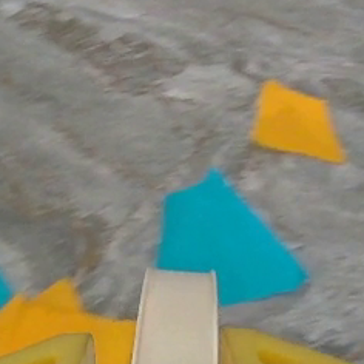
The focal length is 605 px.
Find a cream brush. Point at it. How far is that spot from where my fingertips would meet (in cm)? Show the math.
Where the fingertips would meet: at (157, 360), depth ≈ 9.3 cm
Cream brush: at (174, 335), depth ≈ 8.8 cm
Forward = object depth - fingertip depth = 8.8 - 9.3 = -0.5 cm
Right of the fingertips ≈ 0.3 cm
Down from the fingertips ≈ -0.6 cm
Distance = √(forward² + right² + down²) = √((-0.5)² + 0.3² + (-0.6)²) = 0.8 cm
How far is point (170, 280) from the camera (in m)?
0.10
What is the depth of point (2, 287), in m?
0.30
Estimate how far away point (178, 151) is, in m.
0.34
